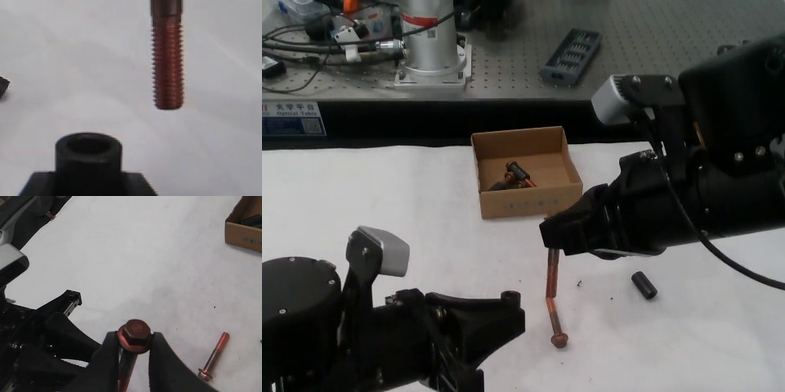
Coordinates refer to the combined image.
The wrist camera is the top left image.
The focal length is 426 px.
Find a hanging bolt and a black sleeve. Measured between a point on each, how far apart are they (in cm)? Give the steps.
Hanging bolt: at (167, 46), depth ≈ 15.9 cm
Black sleeve: at (89, 185), depth ≈ 10.2 cm
Offset in the image plane ≈ 4.9 cm
Depth offset = 15.9 - 10.2 = 5.7 cm
Total distance = sqrt(offset in the image plane^2 + depth offset^2) = sqrt(4.9^2 + 5.7^2) = 7.5 cm
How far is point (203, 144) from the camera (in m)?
0.456
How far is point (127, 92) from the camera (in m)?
0.459
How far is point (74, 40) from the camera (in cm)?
48.9
